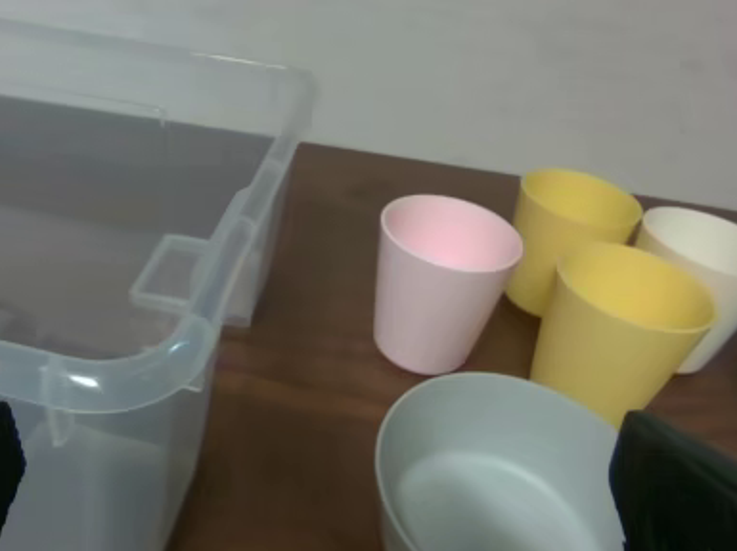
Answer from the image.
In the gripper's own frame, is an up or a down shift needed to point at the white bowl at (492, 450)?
In the gripper's own frame, pointing straight at the white bowl at (492, 450) requires the gripper to move down.
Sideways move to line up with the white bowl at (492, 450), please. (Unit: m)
The lateral shift required before the jaws line up with the white bowl at (492, 450) is 0.090 m right.
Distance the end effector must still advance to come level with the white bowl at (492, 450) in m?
Only counting the approach direction, the white bowl at (492, 450) is forward of the fingertip plane by 0.161 m.
